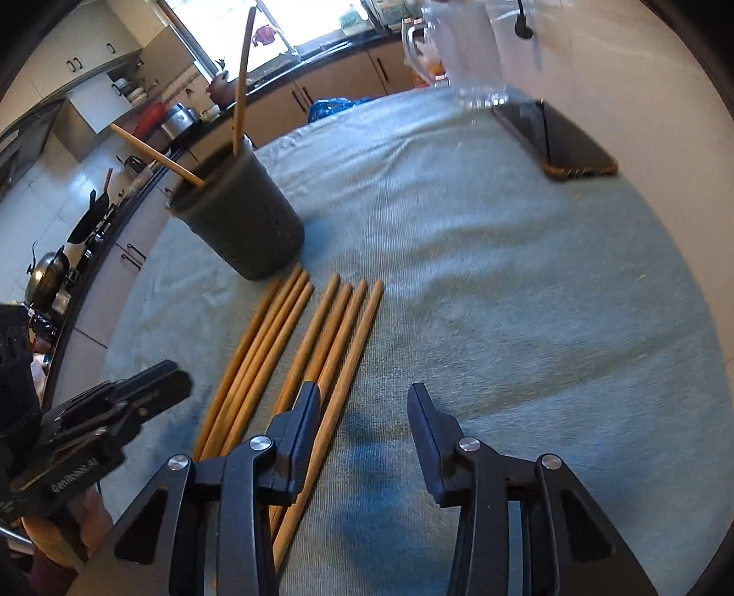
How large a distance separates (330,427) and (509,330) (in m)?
0.106

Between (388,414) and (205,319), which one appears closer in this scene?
(388,414)

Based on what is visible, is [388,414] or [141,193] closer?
[388,414]

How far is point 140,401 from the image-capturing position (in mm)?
117

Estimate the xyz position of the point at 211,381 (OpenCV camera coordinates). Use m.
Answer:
(-0.118, 0.051, 0.195)

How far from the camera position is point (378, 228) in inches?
8.12

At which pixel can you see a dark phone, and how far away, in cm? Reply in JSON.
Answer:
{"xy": [560, 138], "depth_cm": 17.5}

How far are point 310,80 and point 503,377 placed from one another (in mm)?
1409

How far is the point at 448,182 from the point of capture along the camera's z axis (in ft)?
0.673

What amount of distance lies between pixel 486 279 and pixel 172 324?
305 mm

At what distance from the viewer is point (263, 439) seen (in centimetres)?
7.7

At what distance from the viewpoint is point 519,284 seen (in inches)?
5.58

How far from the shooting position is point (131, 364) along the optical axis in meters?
0.266

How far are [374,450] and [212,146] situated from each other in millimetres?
1672

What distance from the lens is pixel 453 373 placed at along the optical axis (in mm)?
134

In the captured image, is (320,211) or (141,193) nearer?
(320,211)

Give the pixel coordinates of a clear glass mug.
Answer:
[468, 55]

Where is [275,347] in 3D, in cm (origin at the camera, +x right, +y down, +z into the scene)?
(-5.7, 2.1, 18.1)

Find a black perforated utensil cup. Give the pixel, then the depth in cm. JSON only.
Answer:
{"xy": [248, 220], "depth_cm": 18.4}

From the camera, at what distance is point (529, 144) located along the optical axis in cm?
18.7
